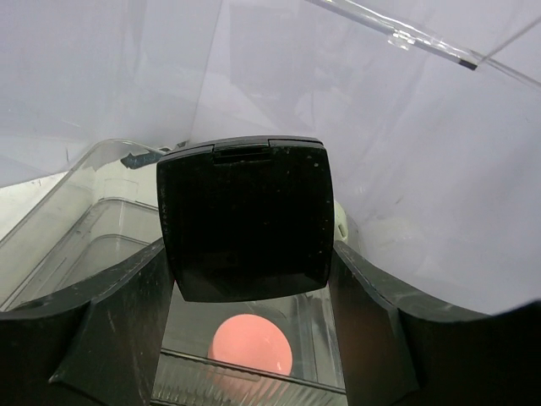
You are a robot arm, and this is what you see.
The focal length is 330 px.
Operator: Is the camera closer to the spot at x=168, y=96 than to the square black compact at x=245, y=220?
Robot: No
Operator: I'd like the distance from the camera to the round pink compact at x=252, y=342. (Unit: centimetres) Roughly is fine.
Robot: 22 cm from the camera.
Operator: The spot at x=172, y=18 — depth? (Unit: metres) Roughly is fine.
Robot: I'd estimate 0.50 m.
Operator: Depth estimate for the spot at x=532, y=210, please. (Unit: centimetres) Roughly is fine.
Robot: The spot at x=532, y=210 sits about 44 cm away.
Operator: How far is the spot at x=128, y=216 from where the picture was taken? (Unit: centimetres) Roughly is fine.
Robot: Roughly 45 cm.
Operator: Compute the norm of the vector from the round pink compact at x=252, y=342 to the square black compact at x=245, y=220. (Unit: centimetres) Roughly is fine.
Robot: They're about 13 cm apart.
